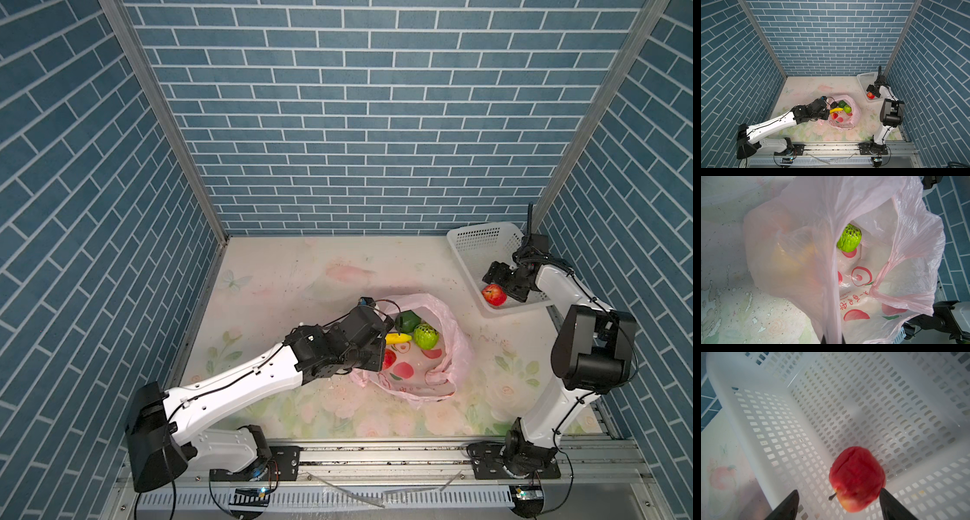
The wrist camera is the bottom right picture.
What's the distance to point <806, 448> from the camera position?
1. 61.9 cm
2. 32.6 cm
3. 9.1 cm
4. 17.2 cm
4.
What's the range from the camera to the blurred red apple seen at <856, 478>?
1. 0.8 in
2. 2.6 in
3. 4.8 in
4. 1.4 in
3.
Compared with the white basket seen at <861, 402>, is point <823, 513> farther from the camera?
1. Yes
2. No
2.
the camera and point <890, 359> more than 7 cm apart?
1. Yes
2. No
1.
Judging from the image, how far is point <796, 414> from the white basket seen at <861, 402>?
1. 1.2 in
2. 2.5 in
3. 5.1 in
3.
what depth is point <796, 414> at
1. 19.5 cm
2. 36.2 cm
1.
